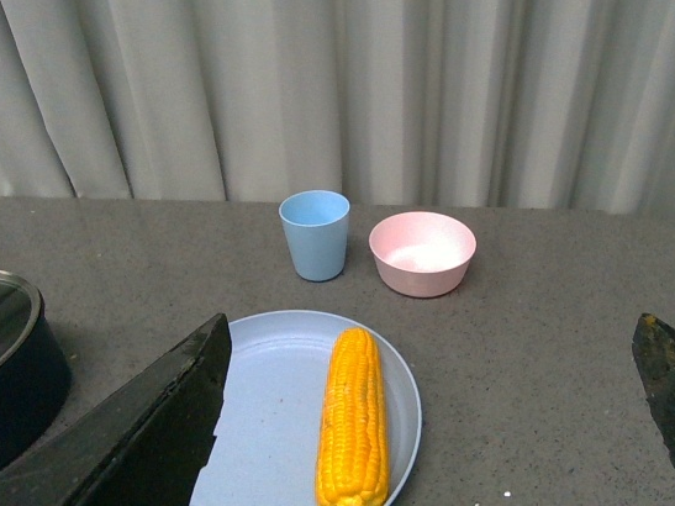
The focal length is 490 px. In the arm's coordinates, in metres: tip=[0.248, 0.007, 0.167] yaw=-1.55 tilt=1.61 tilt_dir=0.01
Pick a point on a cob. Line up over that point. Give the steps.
Cob: at (352, 468)
Going straight down, the gripper lands: below the picture
Gap right in the picture ≈ -0.030 m
Gap up in the picture ≈ 0.121 m
Picture right, in the arm's axes = (cos(yaw), sin(yaw)) = (cos(-1.55), sin(-1.55)) = (0.021, -1.000)
Picture up, in the arm's axes = (-sin(yaw), cos(yaw)) = (1.000, 0.021)
Move = gap right * picture right + gap up * picture up = -0.030 * (0.021, -1.000) + 0.121 * (1.000, 0.021) = (0.120, 0.033) m
Target = tip + move = (0.248, 0.007) + (0.120, 0.033) = (0.368, 0.040) m
Distance to move = sqrt(0.120^2 + 0.033^2) = 0.124 m
Already lined up (within 0.02 m)? 0.124 >= 0.02, so no
